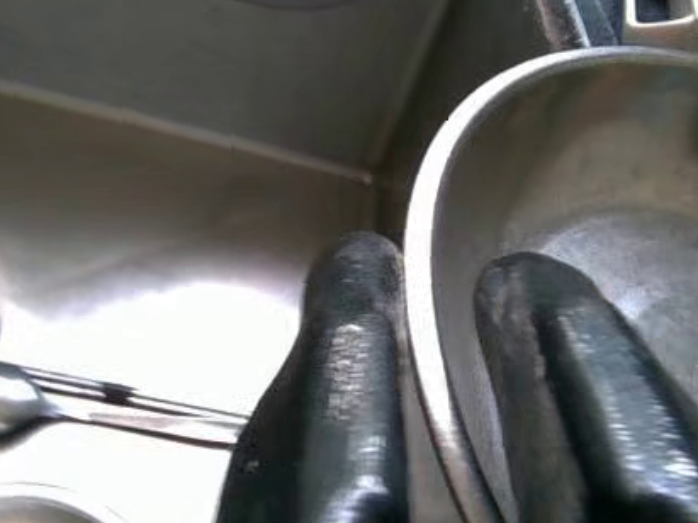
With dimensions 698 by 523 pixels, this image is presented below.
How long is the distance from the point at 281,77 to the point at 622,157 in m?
0.32

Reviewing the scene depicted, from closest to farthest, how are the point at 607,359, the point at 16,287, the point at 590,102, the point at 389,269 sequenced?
1. the point at 607,359
2. the point at 389,269
3. the point at 590,102
4. the point at 16,287

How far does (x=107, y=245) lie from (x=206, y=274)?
64mm

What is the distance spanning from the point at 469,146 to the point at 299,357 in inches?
2.54

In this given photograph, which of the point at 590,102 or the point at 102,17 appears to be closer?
the point at 590,102

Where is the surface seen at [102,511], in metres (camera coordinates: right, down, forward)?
(-0.112, 0.114, 0.308)

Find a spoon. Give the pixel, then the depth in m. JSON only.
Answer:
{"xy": [19, 399], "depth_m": 0.347}

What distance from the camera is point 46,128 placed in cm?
46.1

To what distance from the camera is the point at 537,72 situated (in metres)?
0.14

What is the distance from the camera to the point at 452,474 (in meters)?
0.07

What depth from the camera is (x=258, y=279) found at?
0.44m

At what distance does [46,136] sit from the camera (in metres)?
0.46

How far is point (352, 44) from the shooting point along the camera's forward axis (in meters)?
0.43

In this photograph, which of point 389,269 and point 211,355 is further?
point 211,355

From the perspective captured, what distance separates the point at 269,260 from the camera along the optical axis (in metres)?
0.45

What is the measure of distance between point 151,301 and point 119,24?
0.594 ft

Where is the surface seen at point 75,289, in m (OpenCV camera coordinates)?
(-0.162, 0.016, 0.399)

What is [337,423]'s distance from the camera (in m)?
0.06
